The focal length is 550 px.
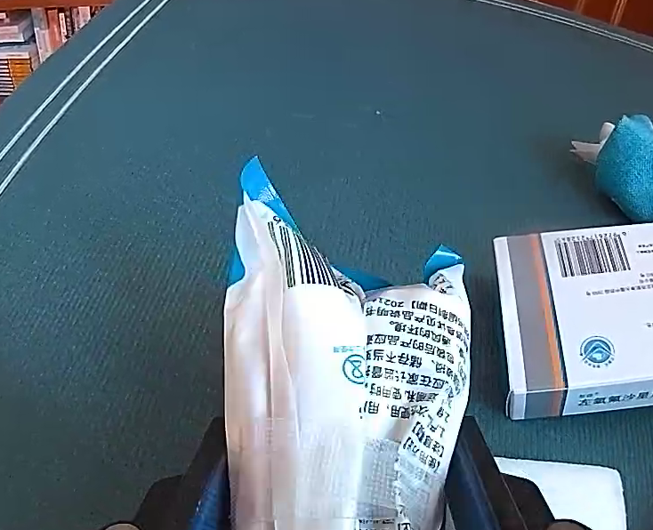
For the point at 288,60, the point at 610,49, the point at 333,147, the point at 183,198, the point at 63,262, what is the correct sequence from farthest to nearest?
the point at 610,49 → the point at 288,60 → the point at 333,147 → the point at 183,198 → the point at 63,262

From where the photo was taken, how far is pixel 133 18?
0.336 m

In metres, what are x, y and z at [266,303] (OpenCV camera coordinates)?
(-0.011, 0.007, 0.103)

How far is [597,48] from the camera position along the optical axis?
38.8 centimetres

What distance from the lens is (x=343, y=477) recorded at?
0.088 meters

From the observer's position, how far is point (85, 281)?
0.615 feet

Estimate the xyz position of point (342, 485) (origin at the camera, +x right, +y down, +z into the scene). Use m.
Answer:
(0.002, 0.037, 0.088)

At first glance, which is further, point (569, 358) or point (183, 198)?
point (183, 198)

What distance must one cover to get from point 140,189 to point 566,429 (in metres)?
0.189

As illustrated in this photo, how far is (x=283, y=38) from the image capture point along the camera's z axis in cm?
32.5

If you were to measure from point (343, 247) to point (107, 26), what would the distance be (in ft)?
0.821

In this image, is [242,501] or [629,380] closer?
[242,501]

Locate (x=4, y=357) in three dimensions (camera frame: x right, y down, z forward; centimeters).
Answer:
(-11.0, 3.0, 16.2)

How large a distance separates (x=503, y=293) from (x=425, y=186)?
0.261 ft

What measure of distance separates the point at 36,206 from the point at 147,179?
0.051m

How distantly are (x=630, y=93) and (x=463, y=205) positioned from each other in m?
0.215

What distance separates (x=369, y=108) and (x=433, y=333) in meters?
0.197

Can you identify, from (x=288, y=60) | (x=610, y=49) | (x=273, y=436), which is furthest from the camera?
(x=610, y=49)

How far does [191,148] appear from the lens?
9.57 inches

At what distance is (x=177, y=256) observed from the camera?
199mm

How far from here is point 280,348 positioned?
0.098 meters

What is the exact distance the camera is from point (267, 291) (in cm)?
10.4
